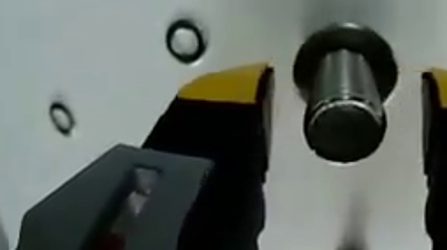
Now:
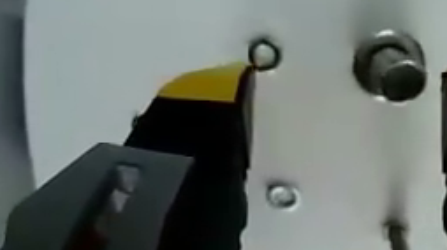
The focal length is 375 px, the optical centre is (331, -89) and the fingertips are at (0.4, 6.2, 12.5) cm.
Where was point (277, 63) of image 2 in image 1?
[203, 50]
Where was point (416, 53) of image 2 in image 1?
[382, 52]
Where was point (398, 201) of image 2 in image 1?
[358, 224]
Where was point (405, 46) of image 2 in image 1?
[369, 44]
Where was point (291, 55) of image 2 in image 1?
[223, 44]
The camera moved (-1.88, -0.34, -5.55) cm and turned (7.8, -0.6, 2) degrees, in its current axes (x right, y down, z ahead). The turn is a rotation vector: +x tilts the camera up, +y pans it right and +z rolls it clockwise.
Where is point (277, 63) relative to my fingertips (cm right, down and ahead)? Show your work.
In image 1: (203, 50)
Lens distortion: too large to triangulate
Depth by eye ≈ 18.9 cm
Right of the camera ≈ -2.9 cm
Down from the camera ≈ 8.2 cm
From the fingertips = (right, down, depth) − fingertips = (-2.9, 8.2, 18.9) − (0.4, 6.2, 12.5) = (-3.3, 2.0, 6.4) cm
Between the fingers? no
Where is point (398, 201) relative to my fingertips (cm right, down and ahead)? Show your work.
In image 1: (358, 224)
Lens distortion: too large to triangulate
Depth by eye ≈ 16.2 cm
Right of the camera ≈ 3.8 cm
Down from the camera ≈ 16.3 cm
From the fingertips = (right, down, depth) − fingertips = (3.8, 16.3, 16.2) − (0.4, 6.2, 12.5) = (3.4, 10.1, 3.7) cm
Between the fingers? no
